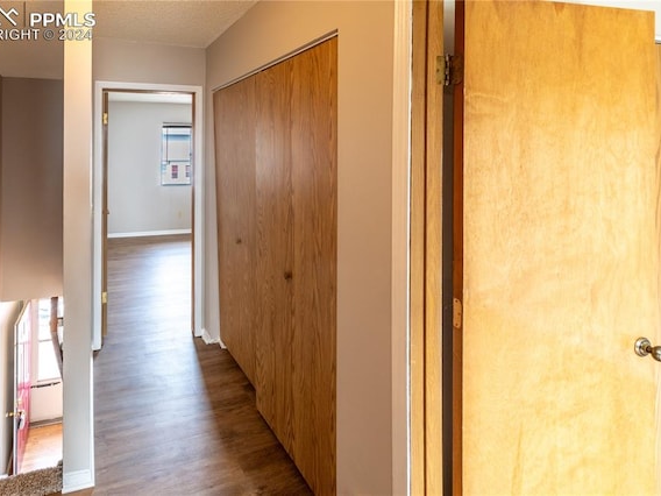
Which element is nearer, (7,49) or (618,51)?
(618,51)

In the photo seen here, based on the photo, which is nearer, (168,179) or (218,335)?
(218,335)

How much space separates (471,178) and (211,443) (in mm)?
1964

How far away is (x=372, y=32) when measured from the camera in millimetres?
1500

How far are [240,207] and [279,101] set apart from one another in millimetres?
953

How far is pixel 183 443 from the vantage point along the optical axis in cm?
245

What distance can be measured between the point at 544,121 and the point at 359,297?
0.82 m

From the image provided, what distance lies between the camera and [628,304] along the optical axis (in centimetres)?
151

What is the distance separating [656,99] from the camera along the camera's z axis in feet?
5.47

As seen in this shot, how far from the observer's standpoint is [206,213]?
12.8 feet

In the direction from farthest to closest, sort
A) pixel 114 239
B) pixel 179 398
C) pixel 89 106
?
pixel 114 239 > pixel 179 398 > pixel 89 106

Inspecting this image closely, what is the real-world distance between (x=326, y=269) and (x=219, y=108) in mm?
2190

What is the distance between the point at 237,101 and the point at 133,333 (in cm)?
239

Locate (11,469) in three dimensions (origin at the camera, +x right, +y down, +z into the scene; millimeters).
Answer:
(-1571, 1090, 2234)

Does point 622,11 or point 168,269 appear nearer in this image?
point 622,11

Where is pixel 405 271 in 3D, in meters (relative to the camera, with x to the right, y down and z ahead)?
(0.23, 0.07, 1.40)

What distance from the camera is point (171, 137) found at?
9.12 meters

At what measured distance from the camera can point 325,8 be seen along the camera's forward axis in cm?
180

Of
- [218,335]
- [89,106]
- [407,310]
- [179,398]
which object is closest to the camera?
[407,310]

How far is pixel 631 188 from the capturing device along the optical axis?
1.50 meters

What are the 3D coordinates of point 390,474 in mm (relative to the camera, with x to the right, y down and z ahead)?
(193, 731, 1490)

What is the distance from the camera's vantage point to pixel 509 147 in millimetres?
1386

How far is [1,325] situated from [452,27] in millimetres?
2386
